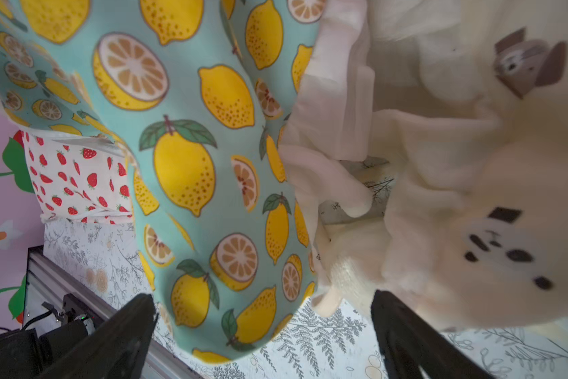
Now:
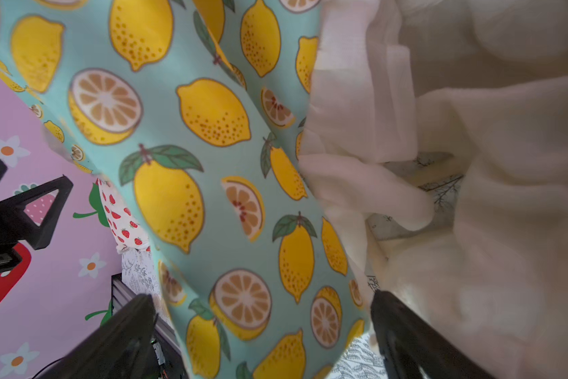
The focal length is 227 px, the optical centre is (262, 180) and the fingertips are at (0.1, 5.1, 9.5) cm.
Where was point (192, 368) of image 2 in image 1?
[174, 320]
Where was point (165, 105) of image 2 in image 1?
[188, 83]
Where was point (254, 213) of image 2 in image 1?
[252, 189]
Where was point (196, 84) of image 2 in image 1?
[216, 69]
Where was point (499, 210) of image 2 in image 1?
[415, 206]
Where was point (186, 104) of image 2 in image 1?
[205, 85]
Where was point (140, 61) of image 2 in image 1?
[167, 36]
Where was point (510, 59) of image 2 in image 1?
[438, 98]
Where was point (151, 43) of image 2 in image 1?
[180, 21]
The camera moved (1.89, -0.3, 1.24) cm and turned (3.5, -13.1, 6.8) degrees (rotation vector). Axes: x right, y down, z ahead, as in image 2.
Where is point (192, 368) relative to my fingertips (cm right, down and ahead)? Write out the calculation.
Match in image 1: (174, 320)
Lens distortion: small
Without the rotation = (174, 320) rotated by (-3.5, 13.1, -6.8) degrees = (245, 338)
Parallax in x = 245 - 192 = 53 px
Pixels from centre = 245 - 262 = -17 px
Depth = (focal length * move right - pixels from centre * move ahead) / parallax = (227 * 1.89 - (-17) * 1.24) / 53 = (429.03 - (-21.08)) / 53 = 450.11 / 53 = 8.5 cm
Right of the camera ≈ -2.6 cm
Down from the camera ≈ 6.6 cm
Offset = (right, down, depth) - fingertips = (-2.6, 6.6, 8.5) - (0.1, 5.1, 9.5) = (-2.7, 1.5, -1.0) cm
Between the fingers? maybe
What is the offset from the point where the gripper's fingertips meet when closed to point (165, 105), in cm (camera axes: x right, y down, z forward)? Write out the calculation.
Match in image 1: (188, 83)
Lens distortion: small
Without the rotation = (188, 83) rotated by (-3.5, 13.1, -6.8) degrees = (234, 109)
Parallax in x = 234 - 165 = 69 px
Pixels from centre = 234 - 262 = -28 px
Depth = (focal length * move right - pixels from centre * move ahead) / parallax = (227 * 1.89 - (-28) * 1.24) / 69 = (429.03 - (-34.72)) / 69 = 463.75 / 69 = 6.7 cm
Right of the camera ≈ -2.9 cm
Down from the camera ≈ -2.0 cm
Offset = (right, down, depth) - fingertips = (-2.9, -2.0, 6.7) - (0.1, 5.1, 9.5) = (-3.0, -7.1, -2.8) cm
Between the fingers? no
